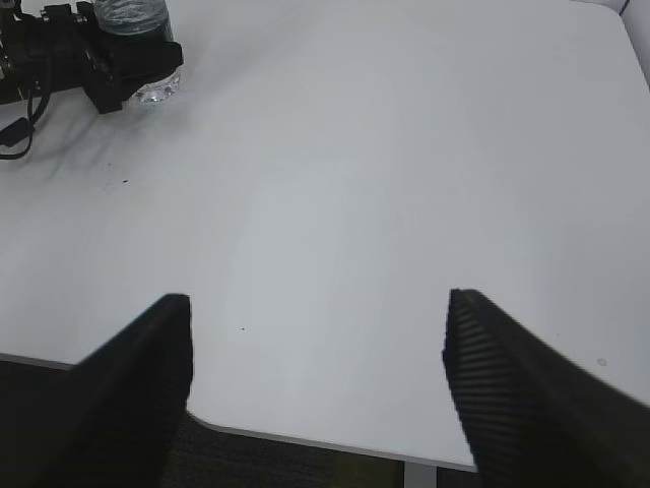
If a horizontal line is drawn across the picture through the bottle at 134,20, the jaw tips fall below it.
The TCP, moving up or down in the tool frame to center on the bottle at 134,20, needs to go 2 inches up.
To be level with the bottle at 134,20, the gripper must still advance 15 inches.
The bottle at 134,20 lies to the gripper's left.
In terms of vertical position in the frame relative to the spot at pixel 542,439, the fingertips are further up.
